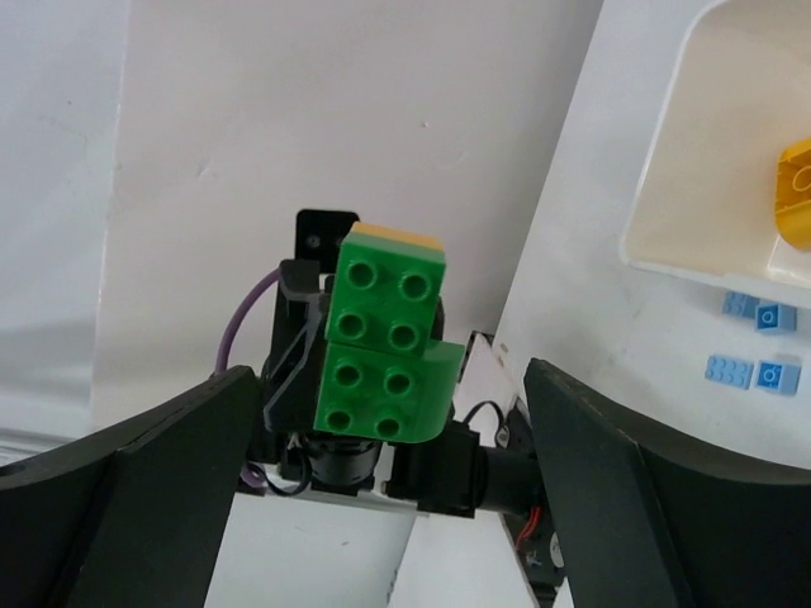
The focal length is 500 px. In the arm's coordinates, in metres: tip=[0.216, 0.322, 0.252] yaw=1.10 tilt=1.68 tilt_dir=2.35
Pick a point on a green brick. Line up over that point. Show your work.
Green brick: pixel (378, 395)
Spot straight below the gripper: (390, 372)
Offset right in the image ≈ -0.011 m
Offset up in the image ≈ 0.001 m
Image right, in the arm's axes = (cos(yaw), sin(yaw)) = (cos(1.10), sin(1.10)) = (0.454, 0.891)
Image up, in the arm's axes = (-sin(yaw), cos(yaw)) = (-0.891, 0.454)
Move = offset right × image right + offset up × image up = -0.011 × (0.454, 0.891) + 0.001 × (-0.891, 0.454) = (-0.006, -0.009) m
Goal = tip + move = (0.216, 0.322) + (-0.006, -0.009) = (0.210, 0.313) m
Distance to move = √((-0.006)² + (-0.009)²) = 0.011 m
Lined up to begin with (within 0.02 m)? 0.011 < 0.02, so yes
